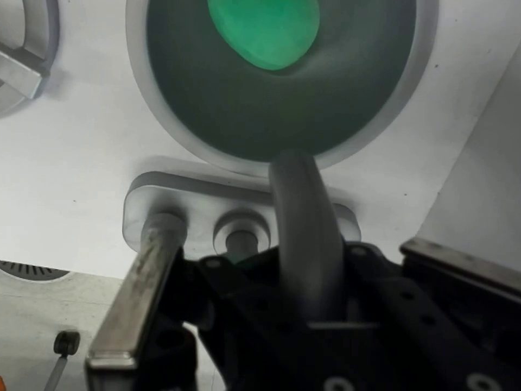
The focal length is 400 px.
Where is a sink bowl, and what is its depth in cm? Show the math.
Location: (241, 112)
Edges: (139, 87), (415, 87)
Size in the image = 415 - 139 = 276 px
True size: about 15.5 cm
Distance from the camera = focal length * true size / size in the image = 400 * 15.5 / 276 = 22.5 cm
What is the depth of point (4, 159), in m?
0.255
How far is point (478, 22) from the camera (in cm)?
21.1
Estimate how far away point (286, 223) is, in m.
0.131
